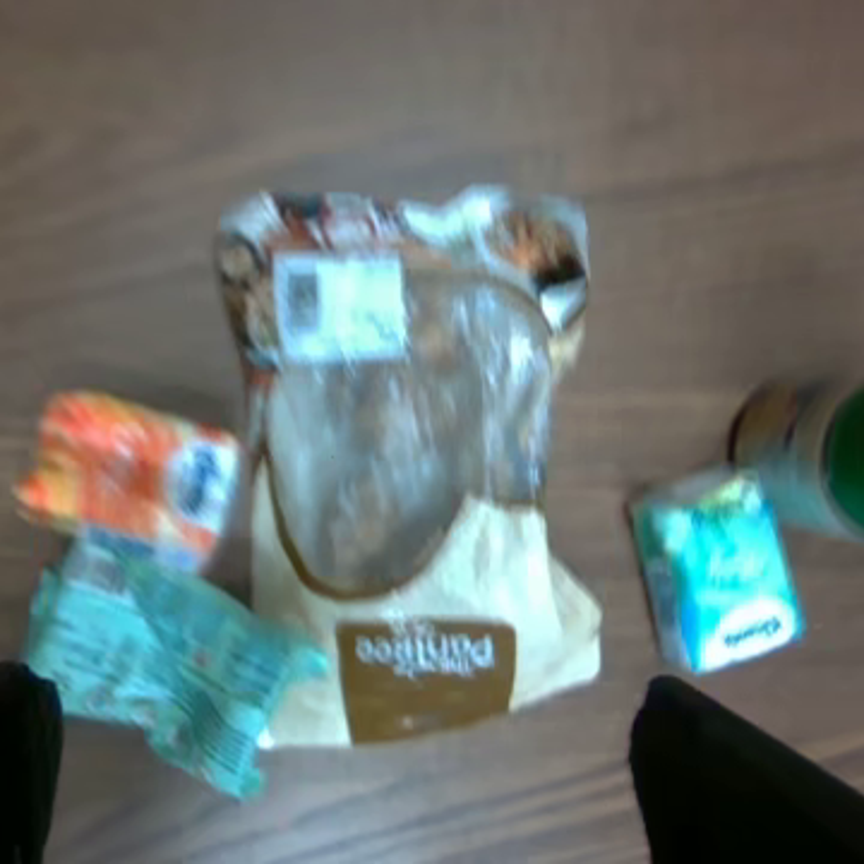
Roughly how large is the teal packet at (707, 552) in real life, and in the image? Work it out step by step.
True size: about 7.8 cm
Edge pixels: (686, 480), (740, 660)
Size in the image = sqrt((740 - 686)^2 + (660 - 480)^2) = 188 px
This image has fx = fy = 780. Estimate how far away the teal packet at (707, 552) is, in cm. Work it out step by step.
Distance = focal length * true size / size in the image = 780 * 7.8 / 188 = 32.4 cm
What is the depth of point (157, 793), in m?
0.332
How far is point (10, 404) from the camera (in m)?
0.322
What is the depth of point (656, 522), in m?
0.326
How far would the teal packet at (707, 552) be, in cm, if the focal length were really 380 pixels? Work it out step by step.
Distance = focal length * true size / size in the image = 380 * 7.8 / 188 = 15.8 cm
